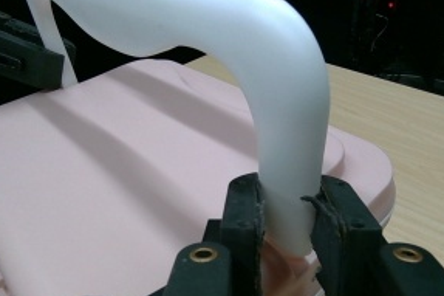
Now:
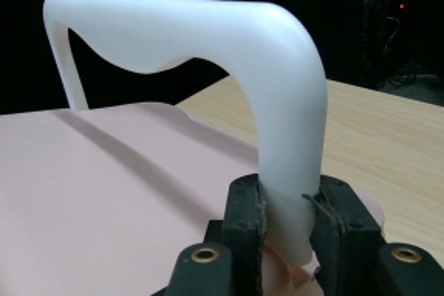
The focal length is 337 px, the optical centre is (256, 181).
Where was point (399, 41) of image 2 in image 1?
[386, 39]
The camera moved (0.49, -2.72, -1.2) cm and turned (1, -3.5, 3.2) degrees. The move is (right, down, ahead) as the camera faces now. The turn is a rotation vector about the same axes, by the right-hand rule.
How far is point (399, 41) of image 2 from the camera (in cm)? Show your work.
Match in image 1: (386, 39)
Lens distortion: small
Without the rotation = (386, 39) rotated by (-1, 3.5, -3.2) degrees = (401, 35)
Disparity in y = 35 - 41 = -6 px, too small to triangulate
Depth ≈ 184.2 cm
